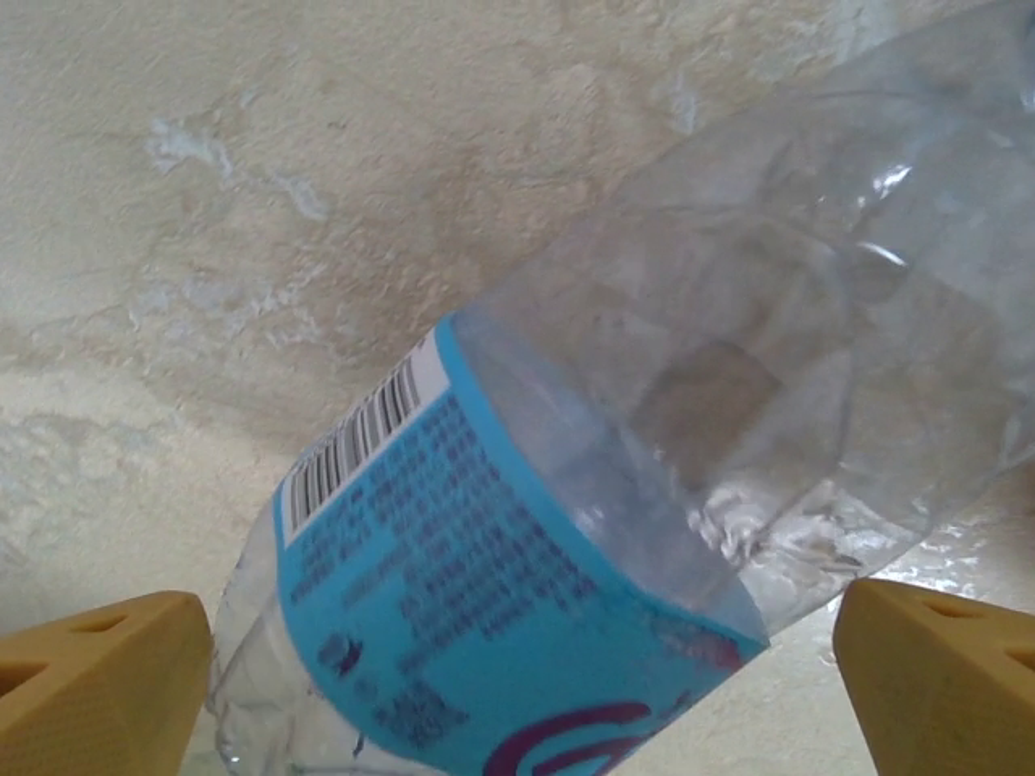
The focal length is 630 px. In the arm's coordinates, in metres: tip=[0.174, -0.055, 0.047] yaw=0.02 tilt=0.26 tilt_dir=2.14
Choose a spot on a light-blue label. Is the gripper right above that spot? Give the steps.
Light-blue label: pixel (458, 618)
Where the gripper would land: (516, 613)
Offset right in the image ≈ -0.004 m
Offset up in the image ≈ 0.013 m
Image right, in the arm's axes = (cos(yaw), sin(yaw)) = (cos(0.02), sin(0.02)) = (1.000, 0.020)
Image up, in the arm's axes = (-sin(yaw), cos(yaw)) = (-0.020, 1.000)
Move = offset right * image right + offset up * image up = -0.004 * (1.000, 0.020) + 0.013 * (-0.020, 1.000) = (-0.004, 0.013) m
Goal = tip + move = (0.174, -0.055) + (-0.004, 0.013) = (0.170, -0.042) m
Distance to move = sqrt((-0.004)^2 + 0.013^2) = 0.014 m
Lined up (within 0.02 m)? 0.014 < 0.02, so yes
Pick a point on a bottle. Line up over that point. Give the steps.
Bottle: pixel (760, 372)
Where the gripper would land: (516, 613)
Offset right in the image ≈ 0.039 m
Offset up in the image ≈ 0.032 m
Image right, in the arm's axes = (cos(yaw), sin(yaw)) = (cos(0.02), sin(0.02)) = (1.000, 0.020)
Image up, in the arm's axes = (-sin(yaw), cos(yaw)) = (-0.020, 1.000)
Move = offset right * image right + offset up * image up = 0.039 * (1.000, 0.020) + 0.032 * (-0.020, 1.000) = (0.038, 0.033) m
Goal = tip + move = (0.174, -0.055) + (0.038, 0.033) = (0.212, -0.022) m
Distance to move = sqrt(0.038^2 + 0.033^2) = 0.050 m
Lined up already (within 0.02 m)? 0.050 >= 0.02, so no
